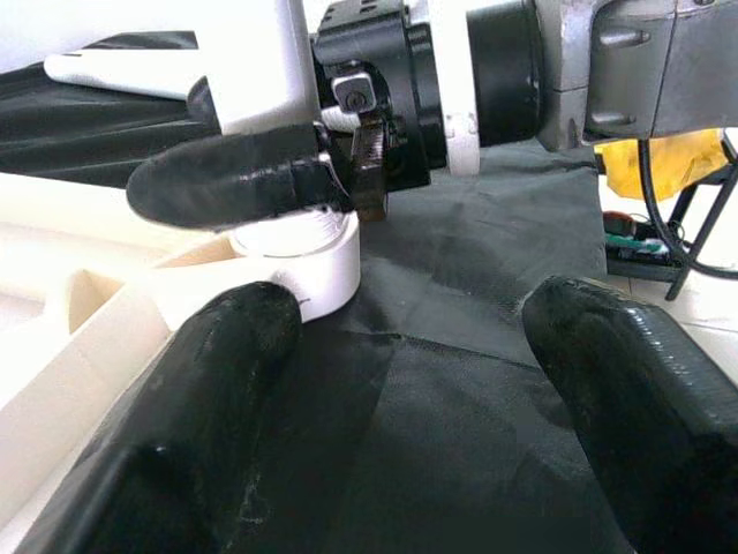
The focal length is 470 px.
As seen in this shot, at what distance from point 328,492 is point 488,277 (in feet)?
0.387

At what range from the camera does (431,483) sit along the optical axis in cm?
14.4

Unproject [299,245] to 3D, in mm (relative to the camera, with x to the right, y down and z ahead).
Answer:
(-24, -10, 153)

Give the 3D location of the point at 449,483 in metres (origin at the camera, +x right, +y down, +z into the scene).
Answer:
(0.023, 0.063, 0.143)

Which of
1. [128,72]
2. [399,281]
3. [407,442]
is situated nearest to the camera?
[407,442]

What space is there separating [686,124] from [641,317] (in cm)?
8.7

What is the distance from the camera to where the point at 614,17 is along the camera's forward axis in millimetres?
114

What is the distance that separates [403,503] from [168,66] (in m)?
0.383

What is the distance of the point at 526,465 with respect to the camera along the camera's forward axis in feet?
0.476

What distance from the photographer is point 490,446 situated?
0.496 feet

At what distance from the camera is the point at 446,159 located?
5.71 inches

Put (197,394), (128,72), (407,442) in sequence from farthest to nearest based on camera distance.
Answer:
1. (128,72)
2. (407,442)
3. (197,394)

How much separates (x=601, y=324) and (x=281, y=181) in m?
0.078

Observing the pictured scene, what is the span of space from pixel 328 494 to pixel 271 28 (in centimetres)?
13.7

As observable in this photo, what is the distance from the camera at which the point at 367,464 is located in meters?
0.150

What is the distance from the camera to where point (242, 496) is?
0.224ft

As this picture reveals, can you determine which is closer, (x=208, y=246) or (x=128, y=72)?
(x=208, y=246)

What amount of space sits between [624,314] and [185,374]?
0.213ft

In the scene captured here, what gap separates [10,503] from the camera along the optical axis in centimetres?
12.0

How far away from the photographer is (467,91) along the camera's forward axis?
130mm

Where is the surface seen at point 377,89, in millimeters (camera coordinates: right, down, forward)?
(1, -53, 132)

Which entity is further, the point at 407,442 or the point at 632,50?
the point at 407,442

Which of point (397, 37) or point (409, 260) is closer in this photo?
point (397, 37)
